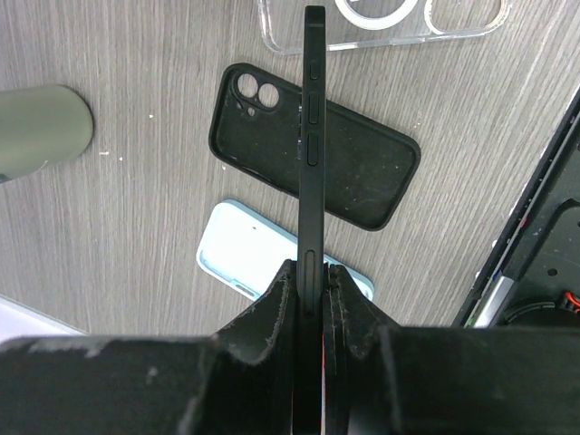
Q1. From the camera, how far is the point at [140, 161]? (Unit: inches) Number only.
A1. 13.9

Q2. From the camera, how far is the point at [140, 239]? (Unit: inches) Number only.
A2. 15.4

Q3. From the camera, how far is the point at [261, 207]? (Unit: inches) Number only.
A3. 12.9

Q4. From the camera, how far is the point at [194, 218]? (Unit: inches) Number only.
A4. 14.1

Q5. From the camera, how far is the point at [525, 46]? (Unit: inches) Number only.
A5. 8.6

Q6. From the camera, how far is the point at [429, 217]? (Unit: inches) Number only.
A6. 11.0

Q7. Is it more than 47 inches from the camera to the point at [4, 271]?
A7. no

